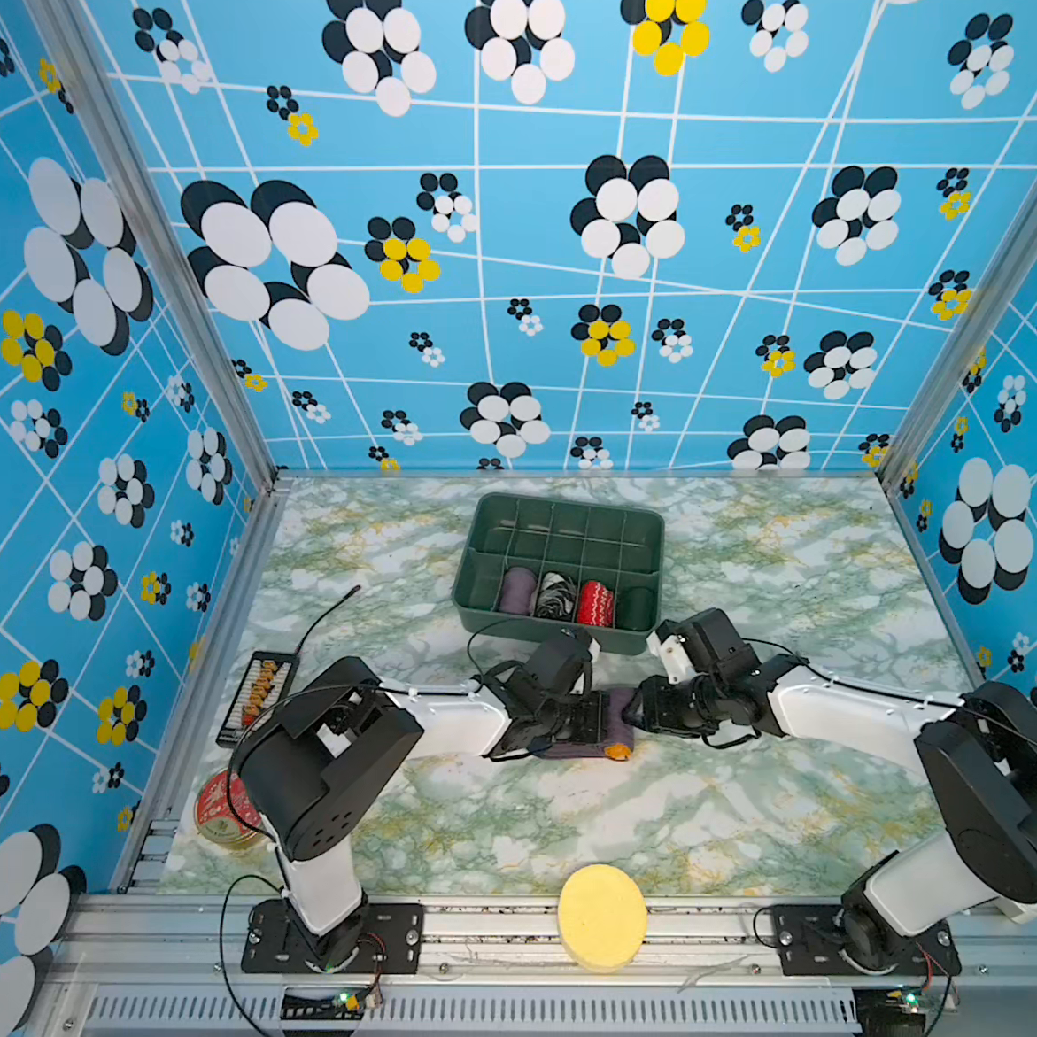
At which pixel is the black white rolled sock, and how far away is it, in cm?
(556, 594), 97.8 cm
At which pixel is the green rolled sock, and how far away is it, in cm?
(634, 599), 98.7 cm
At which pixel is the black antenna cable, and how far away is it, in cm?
(354, 590), 106.2 cm
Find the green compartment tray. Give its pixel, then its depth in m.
(591, 568), 1.008 m
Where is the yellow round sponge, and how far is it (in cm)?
(603, 915), 73.7 cm
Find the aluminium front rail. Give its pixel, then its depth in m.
(173, 966), 0.736 m
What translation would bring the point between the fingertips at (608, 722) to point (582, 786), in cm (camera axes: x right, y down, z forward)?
-4.0, 7.4, -4.1
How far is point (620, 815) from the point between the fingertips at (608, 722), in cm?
12.1
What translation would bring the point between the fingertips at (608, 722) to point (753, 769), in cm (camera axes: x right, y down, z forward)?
19.2, 5.5, -2.8
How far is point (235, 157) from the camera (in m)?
0.838
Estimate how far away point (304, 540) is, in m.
1.133
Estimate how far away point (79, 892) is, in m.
0.786
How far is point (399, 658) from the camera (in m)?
0.984
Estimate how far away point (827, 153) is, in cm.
84.0
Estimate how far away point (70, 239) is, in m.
0.753
